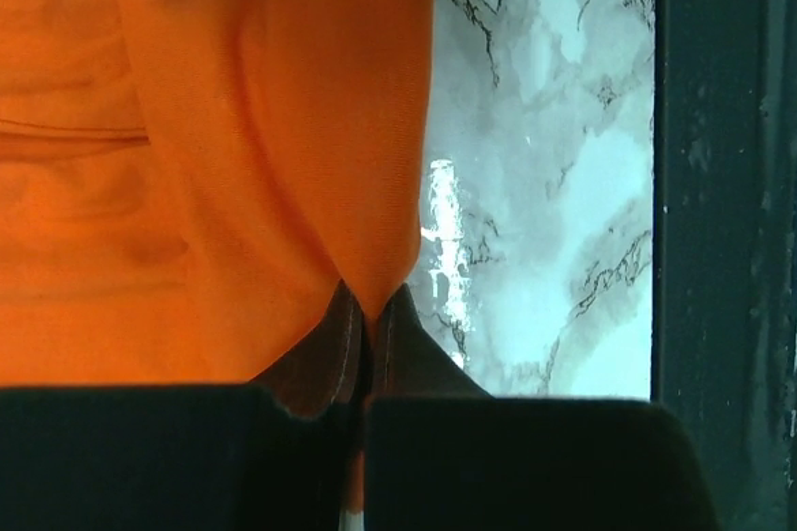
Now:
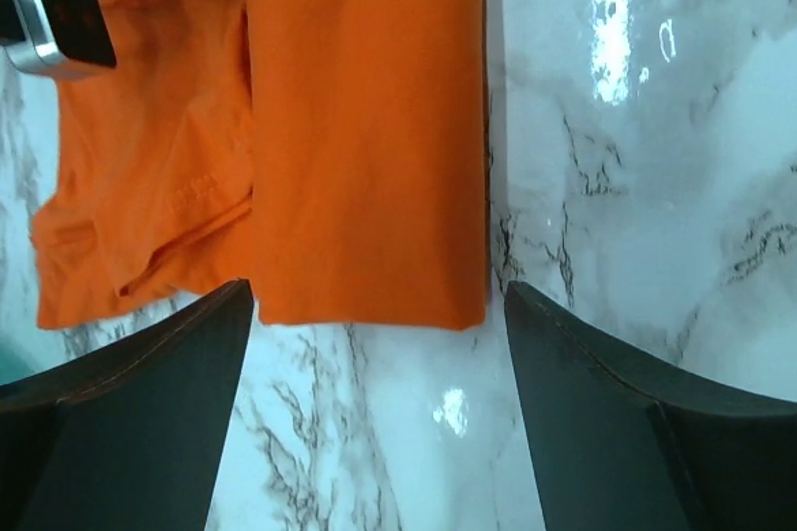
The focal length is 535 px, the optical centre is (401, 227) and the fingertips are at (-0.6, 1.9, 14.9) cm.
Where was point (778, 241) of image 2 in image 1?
[603, 281]
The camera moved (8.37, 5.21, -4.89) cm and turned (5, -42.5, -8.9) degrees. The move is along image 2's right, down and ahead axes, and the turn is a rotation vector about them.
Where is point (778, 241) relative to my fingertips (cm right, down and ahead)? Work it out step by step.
Same point in image 1: (603, 281)
Lens distortion: small
Corrected for the turn = (603, 281) rotated by (-5, 42.5, 8.9) degrees = (1438, 536)
Disparity in x = 1438 - 778 = 660 px
Pixels from centre = 1438 - 401 = 1037 px
Depth = (focal length * move right - pixels from centre * move ahead) / disparity = (535 * 8.37 - 1037 * (-4.89)) / 660 = (4477.95 - (-5070.93)) / 660 = 9548.88 / 660 = 14.5 cm
Right of the camera ≈ 10.4 cm
Down from the camera ≈ 0.4 cm
From the fingertips = (right, down, depth) - fingertips = (10.4, 0.4, 14.5) - (-0.6, 1.9, 14.9) = (11.0, -1.5, -0.4) cm
Between the fingers? no
